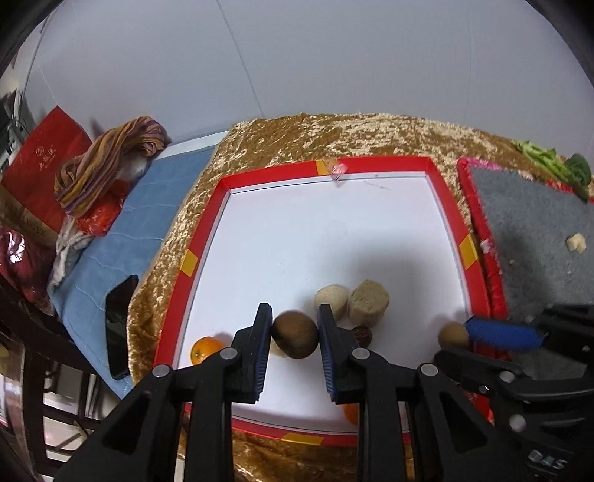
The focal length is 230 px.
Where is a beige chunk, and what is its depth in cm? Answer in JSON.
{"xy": [370, 300], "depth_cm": 14.3}
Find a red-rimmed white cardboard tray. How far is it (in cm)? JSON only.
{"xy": [279, 233], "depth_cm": 23.3}
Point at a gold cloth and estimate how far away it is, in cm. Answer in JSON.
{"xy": [258, 142], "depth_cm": 34.0}
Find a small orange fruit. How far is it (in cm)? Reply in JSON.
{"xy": [207, 345], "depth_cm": 15.5}
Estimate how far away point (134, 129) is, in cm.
38.8
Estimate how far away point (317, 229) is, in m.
0.22
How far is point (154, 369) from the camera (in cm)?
6.4
